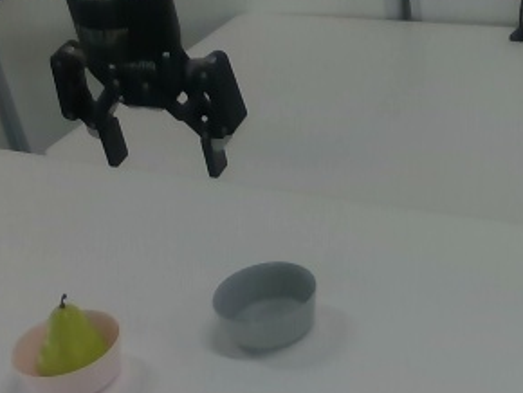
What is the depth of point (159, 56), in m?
0.817
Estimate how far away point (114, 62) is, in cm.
79.9
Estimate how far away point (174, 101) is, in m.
0.834
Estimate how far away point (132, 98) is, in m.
0.852
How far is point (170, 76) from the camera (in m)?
0.826
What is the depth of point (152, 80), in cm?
82.8
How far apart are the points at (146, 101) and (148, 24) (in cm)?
7.8
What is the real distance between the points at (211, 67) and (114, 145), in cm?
13.8
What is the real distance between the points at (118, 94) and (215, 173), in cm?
9.7
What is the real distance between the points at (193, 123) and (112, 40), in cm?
9.3
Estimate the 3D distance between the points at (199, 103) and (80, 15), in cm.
11.4
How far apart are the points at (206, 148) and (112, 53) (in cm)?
10.8
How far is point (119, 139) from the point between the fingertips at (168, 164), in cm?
4.7
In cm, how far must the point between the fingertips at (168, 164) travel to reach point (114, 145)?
4.7
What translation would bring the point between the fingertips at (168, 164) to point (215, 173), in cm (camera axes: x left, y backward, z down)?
-4.2, 2.5, 0.9
